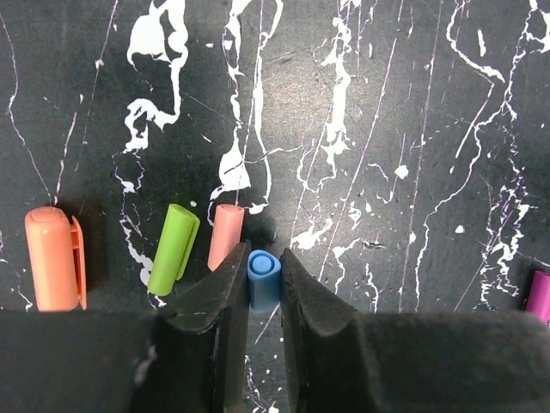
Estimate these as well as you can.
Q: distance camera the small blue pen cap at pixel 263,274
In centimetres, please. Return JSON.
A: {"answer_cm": 12.5}
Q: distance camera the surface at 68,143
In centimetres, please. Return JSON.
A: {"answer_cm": 13.6}
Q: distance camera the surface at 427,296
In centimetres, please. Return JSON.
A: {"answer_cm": 18.5}
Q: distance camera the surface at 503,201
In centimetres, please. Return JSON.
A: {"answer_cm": 17.4}
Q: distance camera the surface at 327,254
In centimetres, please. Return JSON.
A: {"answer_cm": 16.8}
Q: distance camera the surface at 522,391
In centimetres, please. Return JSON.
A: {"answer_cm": 2.9}
